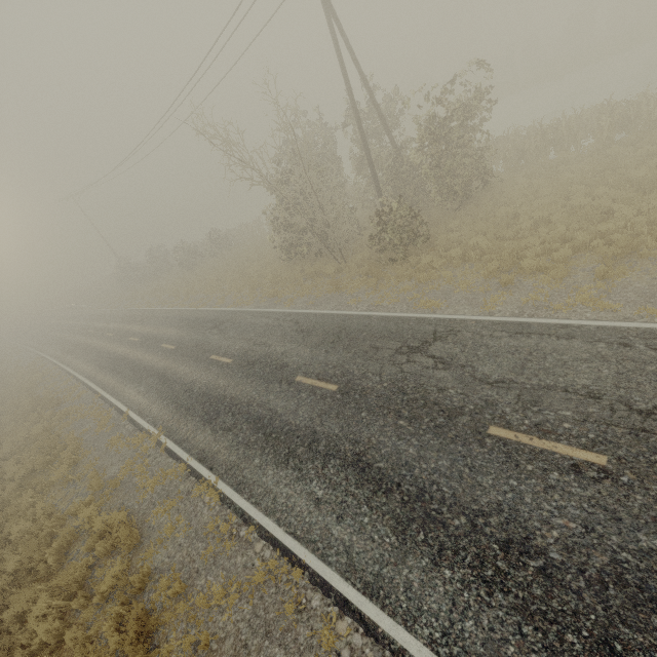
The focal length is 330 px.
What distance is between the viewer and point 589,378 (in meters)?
6.42

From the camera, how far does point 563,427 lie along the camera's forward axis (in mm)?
5859

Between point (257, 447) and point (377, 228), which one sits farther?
point (377, 228)

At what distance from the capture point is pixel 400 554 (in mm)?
5391

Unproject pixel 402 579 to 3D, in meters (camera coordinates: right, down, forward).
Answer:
(1.16, 3.92, 5.12)

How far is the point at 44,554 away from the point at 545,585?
1213 cm

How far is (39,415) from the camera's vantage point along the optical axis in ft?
58.7

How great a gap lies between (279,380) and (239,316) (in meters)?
7.55

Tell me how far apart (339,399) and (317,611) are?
14.5ft

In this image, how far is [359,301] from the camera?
1345 centimetres

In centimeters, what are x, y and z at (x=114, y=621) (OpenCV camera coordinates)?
(-434, 594, 666)

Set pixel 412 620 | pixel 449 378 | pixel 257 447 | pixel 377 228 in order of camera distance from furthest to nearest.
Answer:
1. pixel 377 228
2. pixel 257 447
3. pixel 449 378
4. pixel 412 620

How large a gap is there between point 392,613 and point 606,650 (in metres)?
2.55

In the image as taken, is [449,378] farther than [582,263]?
No

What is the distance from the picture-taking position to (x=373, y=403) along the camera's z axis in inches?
324

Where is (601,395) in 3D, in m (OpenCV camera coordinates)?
(5.01, 1.24, 6.04)

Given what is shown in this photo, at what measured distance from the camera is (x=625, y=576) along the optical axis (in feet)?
13.5

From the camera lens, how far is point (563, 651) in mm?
3887

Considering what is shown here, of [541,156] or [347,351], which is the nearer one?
[347,351]

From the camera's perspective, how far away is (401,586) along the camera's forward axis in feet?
16.6

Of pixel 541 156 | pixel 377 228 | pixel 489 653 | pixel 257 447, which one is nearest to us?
pixel 489 653
